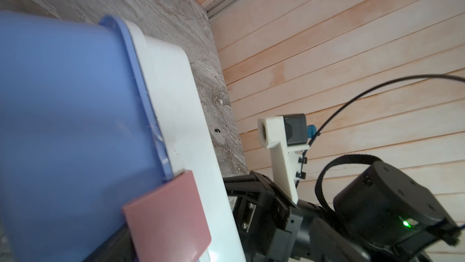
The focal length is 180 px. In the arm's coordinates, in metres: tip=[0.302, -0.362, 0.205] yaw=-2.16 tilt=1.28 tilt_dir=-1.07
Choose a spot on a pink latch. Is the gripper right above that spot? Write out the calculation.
Pink latch: at (165, 226)
Going straight down, the gripper lands at: (183, 233)
Offset right in the image ≈ -0.011 m
Offset up in the image ≈ 0.004 m
Image right, in the arm's axes = (cos(yaw), sin(yaw)) = (cos(-2.16), sin(-2.16)) = (-0.556, -0.831)
Image up, in the arm's axes = (-sin(yaw), cos(yaw)) = (0.831, -0.556)
Move = offset right × image right + offset up × image up = -0.011 × (-0.556, -0.831) + 0.004 × (0.831, -0.556) = (0.009, 0.007) m
Goal = tip + move = (0.302, -0.362) + (0.009, 0.007) = (0.311, -0.355) m
Length of the move = √(0.009² + 0.007²) = 0.011 m
Lined up (within 0.02 m)? 0.011 < 0.02, so yes
